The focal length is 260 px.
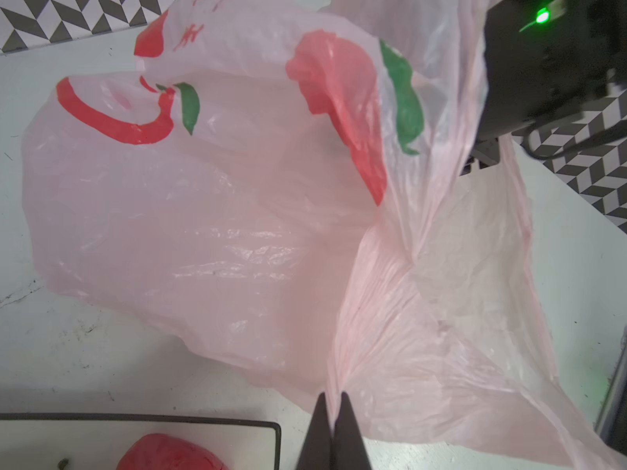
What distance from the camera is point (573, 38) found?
102 millimetres

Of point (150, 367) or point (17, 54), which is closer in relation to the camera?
point (150, 367)

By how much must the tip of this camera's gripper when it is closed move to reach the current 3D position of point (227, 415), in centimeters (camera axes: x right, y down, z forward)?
(-6.9, 7.0, 10.3)

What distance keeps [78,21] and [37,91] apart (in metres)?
0.128

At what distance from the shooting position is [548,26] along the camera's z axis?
0.345 feet

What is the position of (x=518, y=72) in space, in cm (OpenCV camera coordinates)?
(8.4, -6.3, 11.0)

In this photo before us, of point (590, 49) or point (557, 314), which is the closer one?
point (590, 49)

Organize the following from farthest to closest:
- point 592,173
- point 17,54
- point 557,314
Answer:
point 592,173 → point 17,54 → point 557,314

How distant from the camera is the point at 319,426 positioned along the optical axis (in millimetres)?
70

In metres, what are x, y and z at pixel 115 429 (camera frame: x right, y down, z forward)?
(-0.136, 0.126, 0.177)

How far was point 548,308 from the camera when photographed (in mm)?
282

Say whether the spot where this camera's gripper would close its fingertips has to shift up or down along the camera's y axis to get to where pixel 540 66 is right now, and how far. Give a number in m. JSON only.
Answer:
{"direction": "up", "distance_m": 0.123}

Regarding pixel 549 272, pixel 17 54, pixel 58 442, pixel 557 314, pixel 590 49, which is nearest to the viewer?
pixel 590 49

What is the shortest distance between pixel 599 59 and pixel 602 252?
382mm

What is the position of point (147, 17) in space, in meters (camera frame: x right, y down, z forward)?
(-0.240, -0.293, 0.423)

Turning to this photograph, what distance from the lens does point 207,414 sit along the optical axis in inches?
7.53

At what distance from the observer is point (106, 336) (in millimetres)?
208

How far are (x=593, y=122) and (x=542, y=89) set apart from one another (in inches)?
18.12

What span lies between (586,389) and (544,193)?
0.255m

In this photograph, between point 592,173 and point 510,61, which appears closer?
point 510,61

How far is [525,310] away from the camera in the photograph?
0.893 feet

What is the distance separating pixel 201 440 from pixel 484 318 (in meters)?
0.274

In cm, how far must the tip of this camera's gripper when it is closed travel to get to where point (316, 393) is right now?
11.7

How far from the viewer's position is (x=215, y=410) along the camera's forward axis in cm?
19.3

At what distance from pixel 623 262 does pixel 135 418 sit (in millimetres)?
577

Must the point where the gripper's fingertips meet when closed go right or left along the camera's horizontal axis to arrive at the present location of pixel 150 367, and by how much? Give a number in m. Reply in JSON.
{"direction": "left", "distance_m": 0.129}

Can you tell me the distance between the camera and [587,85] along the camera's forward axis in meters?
0.107
